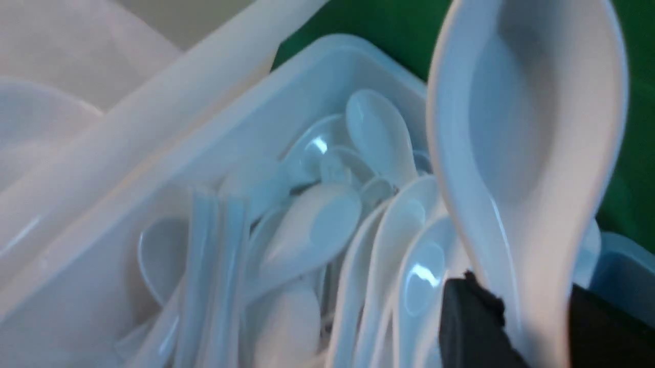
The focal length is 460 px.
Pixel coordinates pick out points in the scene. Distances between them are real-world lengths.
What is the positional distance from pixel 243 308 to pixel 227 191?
0.207 ft

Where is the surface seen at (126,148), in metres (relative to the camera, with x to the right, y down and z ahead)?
(-0.090, -0.019, 0.200)

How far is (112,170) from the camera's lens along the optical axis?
0.639 ft

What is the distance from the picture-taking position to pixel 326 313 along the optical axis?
0.815ft

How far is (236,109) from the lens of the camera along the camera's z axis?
26.2 centimetres

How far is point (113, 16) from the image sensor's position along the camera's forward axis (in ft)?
1.34

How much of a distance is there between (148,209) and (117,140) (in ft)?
0.14

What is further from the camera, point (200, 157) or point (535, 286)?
point (200, 157)

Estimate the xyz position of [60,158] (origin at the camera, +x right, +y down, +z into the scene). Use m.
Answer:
(-0.109, -0.013, 0.185)

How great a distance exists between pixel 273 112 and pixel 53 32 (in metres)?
0.23

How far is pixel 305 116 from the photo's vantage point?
1.044 ft

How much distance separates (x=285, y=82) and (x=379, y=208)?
0.325 ft

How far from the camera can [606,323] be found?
0.09 m

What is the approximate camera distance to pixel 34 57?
36.7 centimetres

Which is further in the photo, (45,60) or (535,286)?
(45,60)

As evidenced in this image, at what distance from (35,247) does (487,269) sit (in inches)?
6.57

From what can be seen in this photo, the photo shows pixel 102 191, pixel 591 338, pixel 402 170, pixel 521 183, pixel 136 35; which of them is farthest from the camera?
pixel 136 35

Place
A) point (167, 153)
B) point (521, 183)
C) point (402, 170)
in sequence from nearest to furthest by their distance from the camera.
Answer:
point (521, 183) < point (167, 153) < point (402, 170)

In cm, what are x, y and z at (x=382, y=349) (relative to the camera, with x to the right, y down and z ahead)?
(2.3, 7.9, 23.4)

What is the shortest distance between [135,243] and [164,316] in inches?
1.57

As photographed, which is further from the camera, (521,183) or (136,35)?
(136,35)

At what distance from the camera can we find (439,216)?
271 mm

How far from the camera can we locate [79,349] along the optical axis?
227 millimetres
